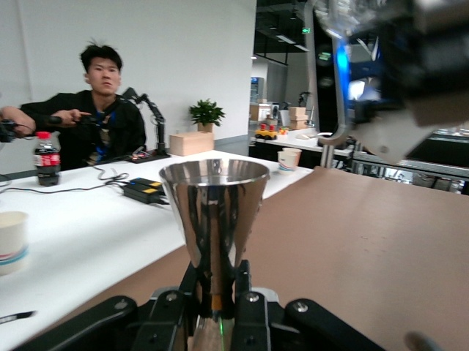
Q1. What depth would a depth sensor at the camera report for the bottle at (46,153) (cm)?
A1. It's 81.5 cm away.

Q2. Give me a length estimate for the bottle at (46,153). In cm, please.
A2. It's 15.9 cm long.

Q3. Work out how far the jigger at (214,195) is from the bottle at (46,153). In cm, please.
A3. 89.9 cm

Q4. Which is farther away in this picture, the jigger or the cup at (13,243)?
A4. I'd go with the cup.

